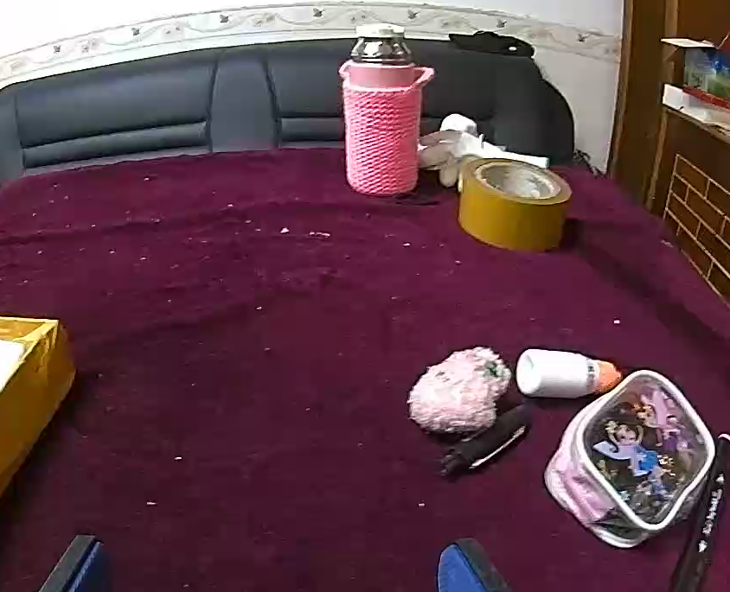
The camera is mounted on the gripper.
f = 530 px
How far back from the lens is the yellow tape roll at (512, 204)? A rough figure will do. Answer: 46 cm
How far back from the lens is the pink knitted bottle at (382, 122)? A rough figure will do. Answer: 53 cm
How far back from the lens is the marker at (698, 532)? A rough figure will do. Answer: 21 cm
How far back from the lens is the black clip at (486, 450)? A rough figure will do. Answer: 26 cm
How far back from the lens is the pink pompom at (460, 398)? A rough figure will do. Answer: 26 cm
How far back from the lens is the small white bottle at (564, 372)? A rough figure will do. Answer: 29 cm
